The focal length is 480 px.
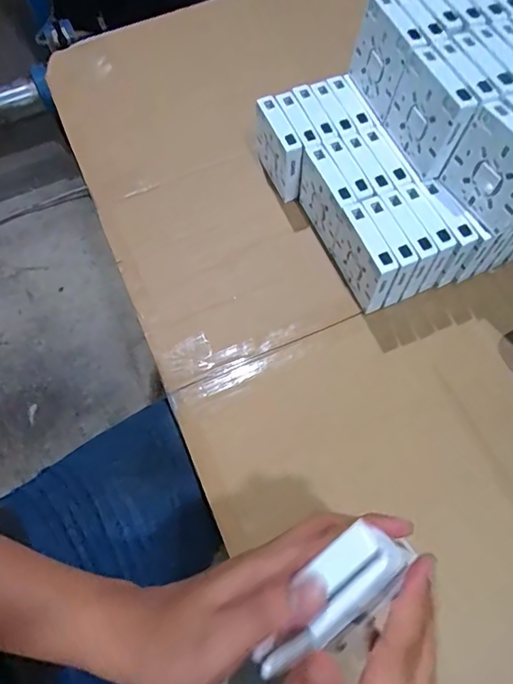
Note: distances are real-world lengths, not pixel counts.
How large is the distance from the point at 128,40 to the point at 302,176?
0.39 m

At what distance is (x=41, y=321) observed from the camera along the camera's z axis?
1.37 meters

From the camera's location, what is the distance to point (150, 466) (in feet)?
1.57

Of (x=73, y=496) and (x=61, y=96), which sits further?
(x=61, y=96)

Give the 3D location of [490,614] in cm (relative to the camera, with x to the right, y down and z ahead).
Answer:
(20.8, 24.2, 42.8)

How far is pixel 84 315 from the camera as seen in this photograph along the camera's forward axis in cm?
137.7

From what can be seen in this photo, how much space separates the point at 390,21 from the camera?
467mm

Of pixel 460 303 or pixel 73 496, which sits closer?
pixel 73 496

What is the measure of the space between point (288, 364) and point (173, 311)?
0.489 ft

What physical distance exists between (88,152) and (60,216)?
40.04 inches

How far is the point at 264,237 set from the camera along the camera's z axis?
1.938 ft

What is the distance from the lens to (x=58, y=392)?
1.28 m

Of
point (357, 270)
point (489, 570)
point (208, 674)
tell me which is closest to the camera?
point (208, 674)

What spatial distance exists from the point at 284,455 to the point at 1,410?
1056 millimetres

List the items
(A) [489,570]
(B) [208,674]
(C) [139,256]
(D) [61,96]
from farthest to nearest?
(D) [61,96] → (C) [139,256] → (A) [489,570] → (B) [208,674]

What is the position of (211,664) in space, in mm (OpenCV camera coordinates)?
(-22, 158, 236)

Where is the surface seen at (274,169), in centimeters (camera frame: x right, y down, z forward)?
(2.2, -20.6, 57.5)

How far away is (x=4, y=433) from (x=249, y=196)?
1007mm

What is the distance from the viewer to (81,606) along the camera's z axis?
283mm

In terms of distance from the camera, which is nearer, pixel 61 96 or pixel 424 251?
pixel 424 251

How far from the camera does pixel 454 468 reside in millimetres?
466

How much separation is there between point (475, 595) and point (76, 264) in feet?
4.40

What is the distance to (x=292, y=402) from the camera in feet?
1.63
